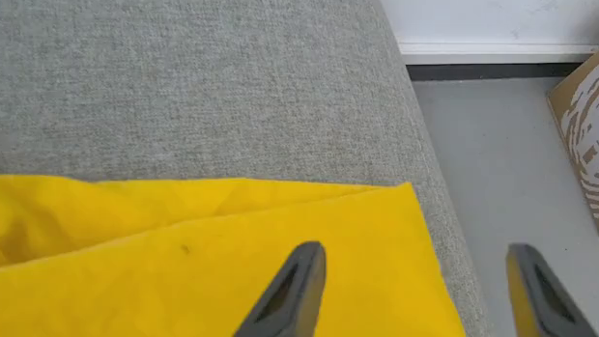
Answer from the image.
The surface at (55, 41) vs the surface at (349, 51): is the first one nearer the camera?

yes

Find the distance between the surface at (71, 38) and the camera. Use inches.

Seen from the camera, the surface at (71, 38) lies at a depth of 7.6in.

Which is farther away in this picture, the surface at (598, 29) or the surface at (218, 15)?

Of the surface at (598, 29) and the surface at (218, 15), the camera is farther from the surface at (598, 29).

In this image, which is closer: the surface at (357, 219) or the surface at (556, 106)?

Weighing the surface at (357, 219) against the surface at (556, 106) for camera distance, the nearer is the surface at (357, 219).

Estimate how far the surface at (357, 219) lies from the surface at (349, 51) in the physical scene. Use inches.

The surface at (357, 219) lies at a distance from the surface at (349, 51) of about 3.6in.

